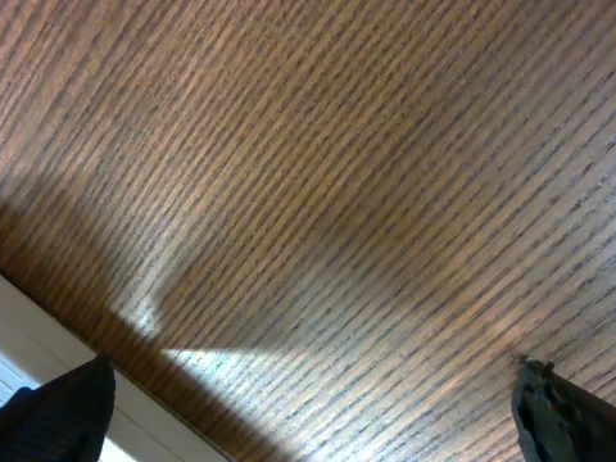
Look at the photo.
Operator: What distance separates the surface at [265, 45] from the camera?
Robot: About 8.5 centimetres.
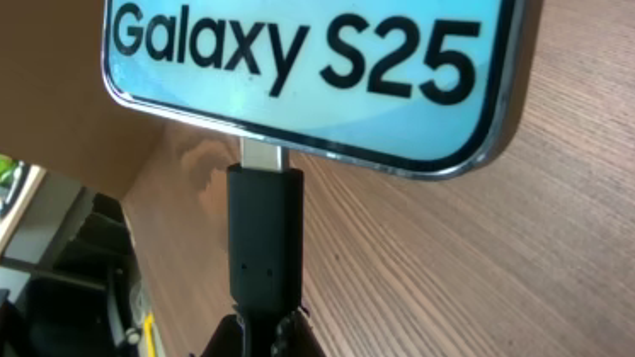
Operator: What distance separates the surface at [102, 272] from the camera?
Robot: About 244.8 centimetres.
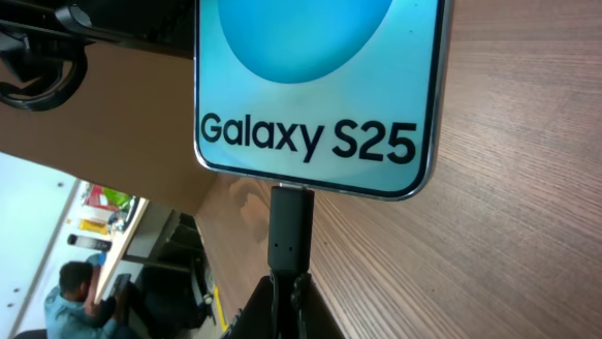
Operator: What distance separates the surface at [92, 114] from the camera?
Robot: About 68.1 centimetres.
